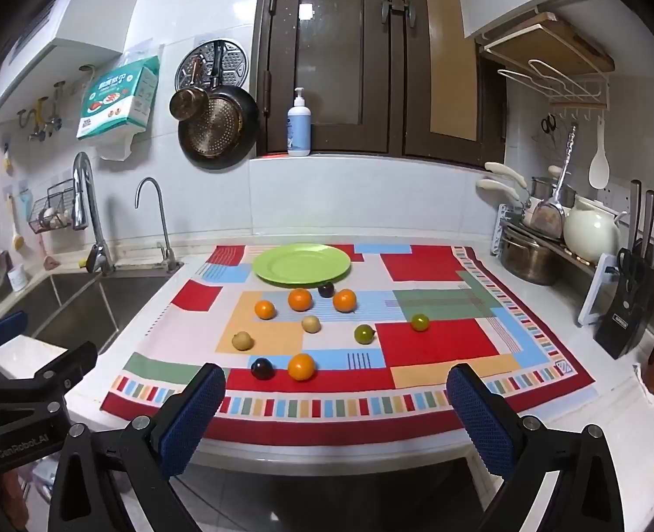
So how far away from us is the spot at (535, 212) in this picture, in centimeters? 52.2
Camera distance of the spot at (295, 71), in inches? 23.5
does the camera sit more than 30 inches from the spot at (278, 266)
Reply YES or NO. NO
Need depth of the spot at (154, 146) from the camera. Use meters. 0.590
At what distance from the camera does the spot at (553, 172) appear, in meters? 0.487
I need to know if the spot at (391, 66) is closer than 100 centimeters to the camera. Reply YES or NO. YES
